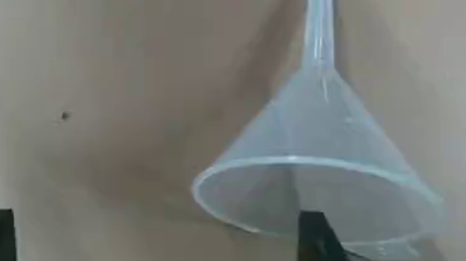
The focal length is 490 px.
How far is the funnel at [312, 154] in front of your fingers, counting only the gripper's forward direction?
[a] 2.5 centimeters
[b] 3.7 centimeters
b
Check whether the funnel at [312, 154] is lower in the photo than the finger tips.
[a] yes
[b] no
b
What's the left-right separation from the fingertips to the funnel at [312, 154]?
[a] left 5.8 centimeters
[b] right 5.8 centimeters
b
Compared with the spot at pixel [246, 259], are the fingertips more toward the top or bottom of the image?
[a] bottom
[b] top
b
